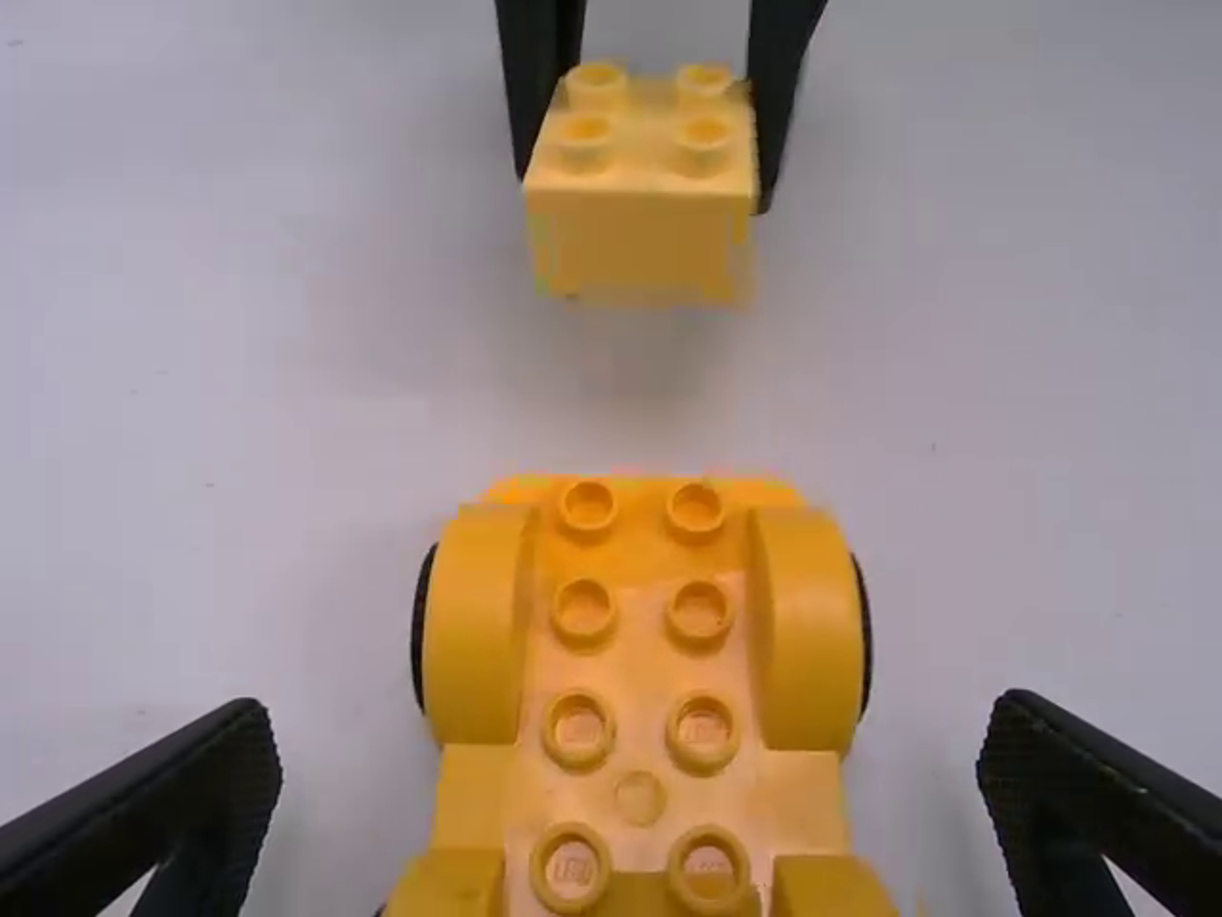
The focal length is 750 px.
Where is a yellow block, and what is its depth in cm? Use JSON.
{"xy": [638, 190], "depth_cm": 9.9}
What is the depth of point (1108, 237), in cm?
18.2
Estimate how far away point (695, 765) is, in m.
0.09
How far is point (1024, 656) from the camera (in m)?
0.12
